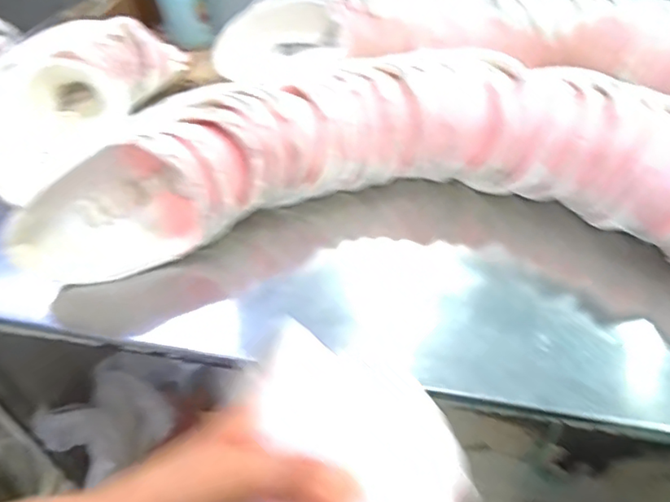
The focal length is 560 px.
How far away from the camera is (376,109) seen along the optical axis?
0.638m

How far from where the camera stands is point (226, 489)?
26.7 cm

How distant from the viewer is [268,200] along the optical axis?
66.4 centimetres

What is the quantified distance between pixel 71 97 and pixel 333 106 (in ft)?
1.369

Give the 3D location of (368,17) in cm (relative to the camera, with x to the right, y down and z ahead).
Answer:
(5.1, -34.8, 82.1)

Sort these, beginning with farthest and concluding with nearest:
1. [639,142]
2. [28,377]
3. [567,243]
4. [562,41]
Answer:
1. [28,377]
2. [562,41]
3. [567,243]
4. [639,142]

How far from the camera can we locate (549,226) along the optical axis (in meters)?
0.630

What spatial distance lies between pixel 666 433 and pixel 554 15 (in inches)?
22.32

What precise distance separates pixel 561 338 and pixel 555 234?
15.5 centimetres

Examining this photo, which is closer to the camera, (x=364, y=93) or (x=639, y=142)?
(x=639, y=142)

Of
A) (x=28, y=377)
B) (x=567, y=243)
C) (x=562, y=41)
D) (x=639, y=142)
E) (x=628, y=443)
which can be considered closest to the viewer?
(x=628, y=443)

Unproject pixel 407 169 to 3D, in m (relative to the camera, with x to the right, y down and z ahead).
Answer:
(0.090, -0.100, 0.676)

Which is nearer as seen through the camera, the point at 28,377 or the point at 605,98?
the point at 605,98

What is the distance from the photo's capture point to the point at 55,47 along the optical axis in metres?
0.798

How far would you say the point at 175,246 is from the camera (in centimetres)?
63.5

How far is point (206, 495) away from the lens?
268mm

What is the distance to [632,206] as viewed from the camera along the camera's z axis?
0.553 metres

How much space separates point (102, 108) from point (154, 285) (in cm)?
34.9

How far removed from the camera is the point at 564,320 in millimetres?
534

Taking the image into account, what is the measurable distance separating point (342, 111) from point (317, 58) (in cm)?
31.3

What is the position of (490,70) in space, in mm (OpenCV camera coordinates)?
(177, -205, 617)

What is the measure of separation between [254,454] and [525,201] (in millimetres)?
482

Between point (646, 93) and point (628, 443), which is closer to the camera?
point (628, 443)
